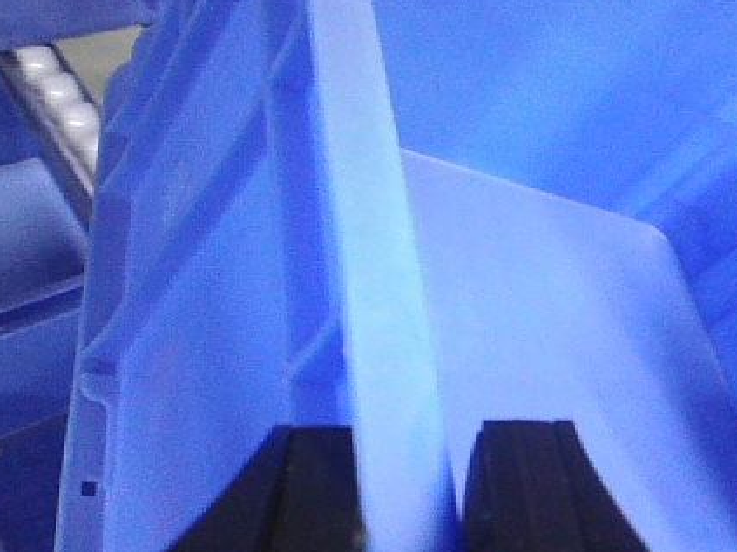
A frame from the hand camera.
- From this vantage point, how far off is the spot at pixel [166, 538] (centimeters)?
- ~21.6 centimetres
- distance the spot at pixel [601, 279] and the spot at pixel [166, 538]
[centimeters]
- ~28.2 centimetres
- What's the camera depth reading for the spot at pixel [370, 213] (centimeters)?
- ~11.5 centimetres
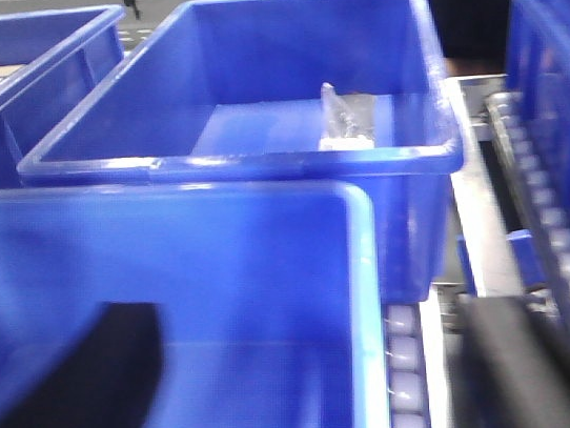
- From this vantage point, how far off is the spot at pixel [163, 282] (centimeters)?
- ~41.4 centimetres
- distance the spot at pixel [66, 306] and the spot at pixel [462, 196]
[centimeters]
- ~40.0 centimetres
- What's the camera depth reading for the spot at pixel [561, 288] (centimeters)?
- ~48.0 centimetres
